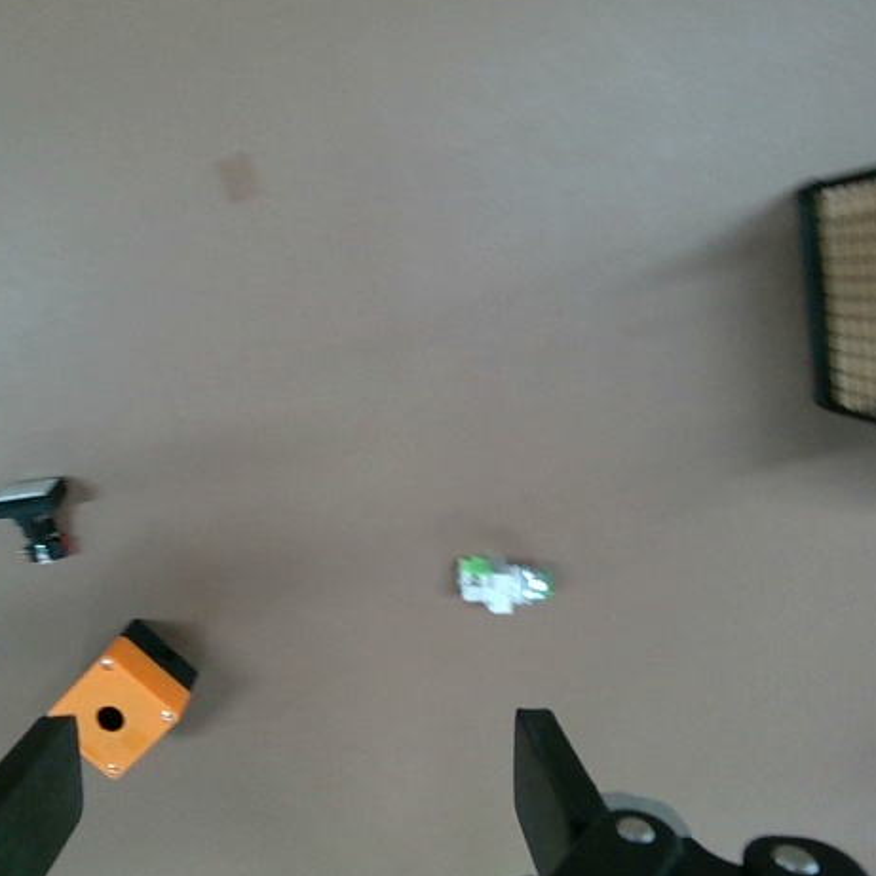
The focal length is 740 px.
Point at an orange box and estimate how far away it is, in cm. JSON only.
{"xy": [128, 700], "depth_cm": 53.5}
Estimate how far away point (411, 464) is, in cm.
55.0
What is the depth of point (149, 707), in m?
0.535
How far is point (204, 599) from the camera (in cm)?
58.2
